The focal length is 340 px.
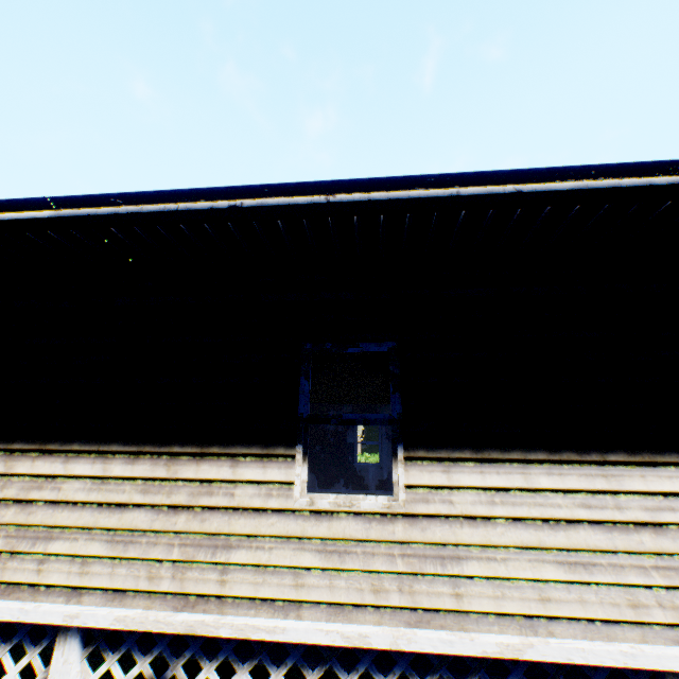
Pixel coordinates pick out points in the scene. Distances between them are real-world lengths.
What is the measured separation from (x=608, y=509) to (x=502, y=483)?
0.88 m

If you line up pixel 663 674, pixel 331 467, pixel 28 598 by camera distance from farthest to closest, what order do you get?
pixel 331 467
pixel 28 598
pixel 663 674

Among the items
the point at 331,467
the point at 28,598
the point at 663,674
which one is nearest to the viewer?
the point at 663,674

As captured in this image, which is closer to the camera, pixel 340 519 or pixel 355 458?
pixel 340 519

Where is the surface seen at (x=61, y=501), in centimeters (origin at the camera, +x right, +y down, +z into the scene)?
(-280, 163, 341)

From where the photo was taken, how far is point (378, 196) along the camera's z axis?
2697 mm

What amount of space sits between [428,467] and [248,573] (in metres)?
1.88

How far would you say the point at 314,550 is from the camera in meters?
3.06

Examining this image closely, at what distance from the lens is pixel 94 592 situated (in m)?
3.12

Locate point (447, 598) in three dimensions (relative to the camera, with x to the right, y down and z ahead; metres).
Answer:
(0.90, 2.18, 2.85)

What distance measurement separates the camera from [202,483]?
3334 mm

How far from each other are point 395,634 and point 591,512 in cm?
195

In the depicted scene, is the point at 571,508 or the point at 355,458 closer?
the point at 571,508

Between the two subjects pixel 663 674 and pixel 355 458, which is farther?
pixel 355 458

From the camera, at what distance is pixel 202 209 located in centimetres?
284

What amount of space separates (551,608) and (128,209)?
483 centimetres

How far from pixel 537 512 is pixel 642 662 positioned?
1116mm

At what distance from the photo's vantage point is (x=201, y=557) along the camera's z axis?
10.3 ft

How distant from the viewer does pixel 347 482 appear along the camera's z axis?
41.0 ft

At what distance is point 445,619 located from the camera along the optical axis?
281 centimetres

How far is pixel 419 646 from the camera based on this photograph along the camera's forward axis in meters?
2.68

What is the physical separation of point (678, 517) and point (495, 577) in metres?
1.63

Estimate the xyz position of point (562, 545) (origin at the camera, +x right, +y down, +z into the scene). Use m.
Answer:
(1.90, 1.75, 2.89)
